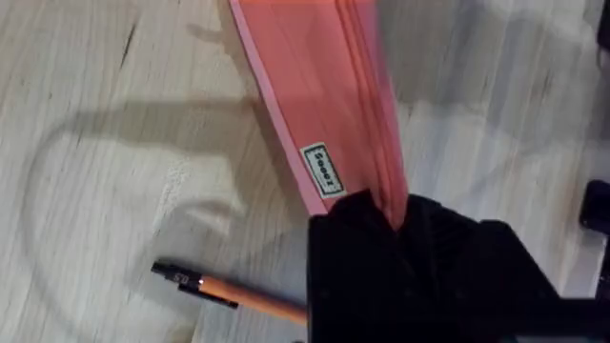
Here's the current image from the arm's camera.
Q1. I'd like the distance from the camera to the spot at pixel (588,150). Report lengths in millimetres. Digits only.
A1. 329

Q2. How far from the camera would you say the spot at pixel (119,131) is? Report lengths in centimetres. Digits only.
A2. 23

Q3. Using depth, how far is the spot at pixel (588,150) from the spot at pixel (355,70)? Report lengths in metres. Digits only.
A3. 0.30

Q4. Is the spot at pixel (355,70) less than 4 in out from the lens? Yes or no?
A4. No.

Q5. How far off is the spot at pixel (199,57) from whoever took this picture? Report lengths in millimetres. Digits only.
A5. 240

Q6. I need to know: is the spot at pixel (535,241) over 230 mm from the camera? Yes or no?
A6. Yes.

